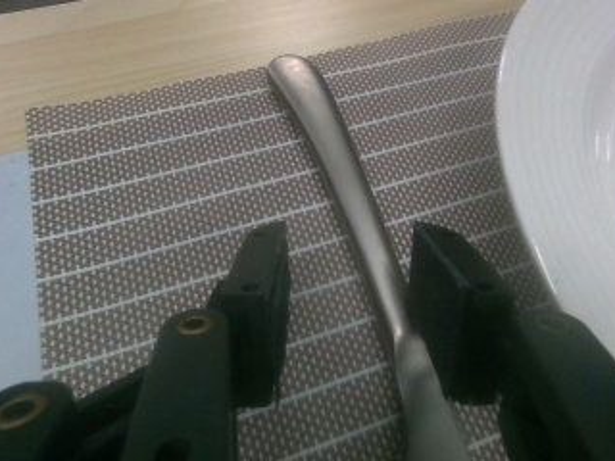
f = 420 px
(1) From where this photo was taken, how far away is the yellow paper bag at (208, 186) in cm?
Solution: There isn't a yellow paper bag in this view.
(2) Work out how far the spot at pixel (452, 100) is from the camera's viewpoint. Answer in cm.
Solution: 15.0 cm
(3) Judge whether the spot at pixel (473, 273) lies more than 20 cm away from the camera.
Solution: no
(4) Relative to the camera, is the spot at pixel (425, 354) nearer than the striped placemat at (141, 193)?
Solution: yes
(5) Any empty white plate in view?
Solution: yes
